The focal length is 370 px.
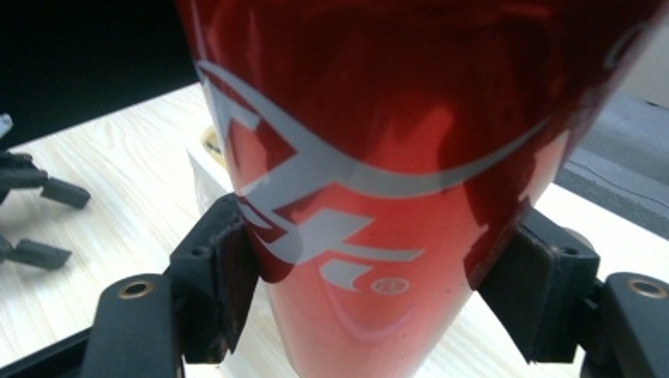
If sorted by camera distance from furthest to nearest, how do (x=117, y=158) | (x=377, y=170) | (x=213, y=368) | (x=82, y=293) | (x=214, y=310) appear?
(x=117, y=158) → (x=82, y=293) → (x=213, y=368) → (x=214, y=310) → (x=377, y=170)

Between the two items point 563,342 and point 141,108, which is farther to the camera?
point 141,108

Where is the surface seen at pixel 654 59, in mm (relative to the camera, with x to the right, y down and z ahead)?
(1040, -423, 1214)

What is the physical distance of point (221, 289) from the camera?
7.4cm

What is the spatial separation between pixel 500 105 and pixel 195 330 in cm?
6.7

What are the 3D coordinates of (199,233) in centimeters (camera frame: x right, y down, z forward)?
(-2.8, 0.9, 7.7)

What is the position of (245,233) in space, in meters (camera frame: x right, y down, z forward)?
(-0.020, 0.010, 0.082)

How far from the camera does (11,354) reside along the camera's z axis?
281 mm

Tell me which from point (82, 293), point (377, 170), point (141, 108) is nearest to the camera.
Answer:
point (377, 170)

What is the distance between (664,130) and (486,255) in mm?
2273

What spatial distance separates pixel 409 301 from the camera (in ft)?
0.230

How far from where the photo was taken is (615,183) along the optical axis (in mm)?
1458

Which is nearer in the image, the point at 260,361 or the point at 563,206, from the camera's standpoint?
the point at 260,361

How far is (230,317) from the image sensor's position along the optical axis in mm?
78

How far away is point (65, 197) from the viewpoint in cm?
37.4

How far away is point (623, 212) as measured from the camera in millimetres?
1349

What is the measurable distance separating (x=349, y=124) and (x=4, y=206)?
0.496 meters

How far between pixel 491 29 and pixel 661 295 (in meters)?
0.059

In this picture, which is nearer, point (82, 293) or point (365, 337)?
point (365, 337)

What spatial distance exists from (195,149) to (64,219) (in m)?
0.244

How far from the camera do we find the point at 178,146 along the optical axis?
472mm

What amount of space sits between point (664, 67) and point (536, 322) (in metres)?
1.587

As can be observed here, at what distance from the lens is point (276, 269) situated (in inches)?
2.95
